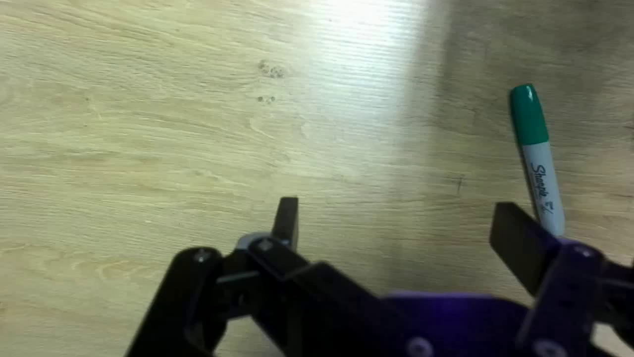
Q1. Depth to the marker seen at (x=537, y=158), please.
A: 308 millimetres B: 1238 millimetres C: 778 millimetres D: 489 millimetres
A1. A

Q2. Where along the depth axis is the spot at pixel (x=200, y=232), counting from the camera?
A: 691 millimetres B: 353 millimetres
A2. B

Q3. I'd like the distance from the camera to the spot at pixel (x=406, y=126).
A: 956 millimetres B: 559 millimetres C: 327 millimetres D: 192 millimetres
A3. C

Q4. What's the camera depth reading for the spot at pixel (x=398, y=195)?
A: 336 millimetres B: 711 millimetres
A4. A

